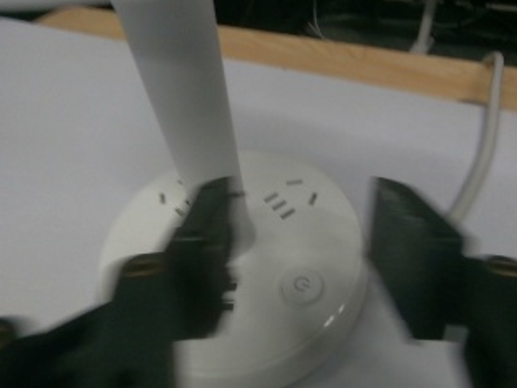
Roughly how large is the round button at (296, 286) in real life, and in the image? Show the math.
Actual size ≈ 1.6 cm
Endpoints: (280, 286), (322, 286)
Size in the image = 322 - 280 = 42 px
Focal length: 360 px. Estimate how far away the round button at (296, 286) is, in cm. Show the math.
Depth = focal length × actual size / size in the image = 360 × 1.6 / 42 = 13.7 cm
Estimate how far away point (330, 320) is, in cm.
13.0
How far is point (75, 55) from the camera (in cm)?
36.1
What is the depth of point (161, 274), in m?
0.065
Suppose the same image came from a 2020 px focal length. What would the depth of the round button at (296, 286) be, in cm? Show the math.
Depth = focal length × actual size / size in the image = 2020 × 1.6 / 42 = 77.0 cm
